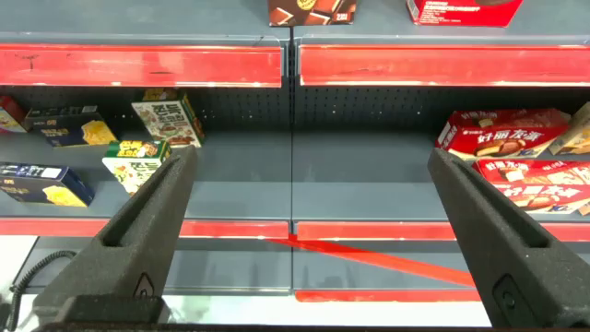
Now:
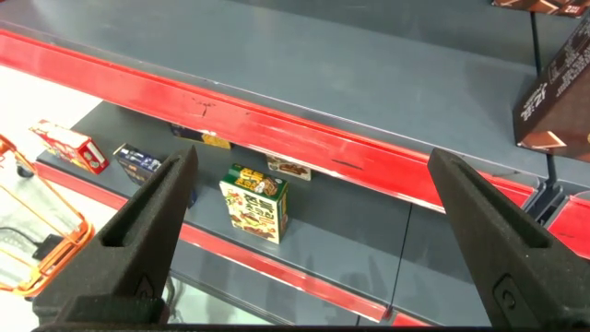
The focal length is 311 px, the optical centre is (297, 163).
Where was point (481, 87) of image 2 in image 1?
out of view
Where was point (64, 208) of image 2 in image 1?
out of view
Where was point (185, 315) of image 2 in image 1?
hidden
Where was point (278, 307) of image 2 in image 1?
[219, 278]
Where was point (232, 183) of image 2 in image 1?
[115, 156]
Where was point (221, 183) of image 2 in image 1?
[105, 160]
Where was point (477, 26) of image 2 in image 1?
out of view
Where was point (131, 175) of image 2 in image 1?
[11, 192]
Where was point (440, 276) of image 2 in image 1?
[324, 184]
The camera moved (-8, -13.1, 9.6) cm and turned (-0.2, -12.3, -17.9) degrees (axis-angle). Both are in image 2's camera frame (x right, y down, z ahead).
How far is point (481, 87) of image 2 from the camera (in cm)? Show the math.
Same point in image 1: out of view, so can't triangulate
Depth by eye ≈ 29.2 cm
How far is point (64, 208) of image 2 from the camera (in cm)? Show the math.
Same point in image 1: out of view, so can't triangulate
Depth by eye ≈ 116.4 cm
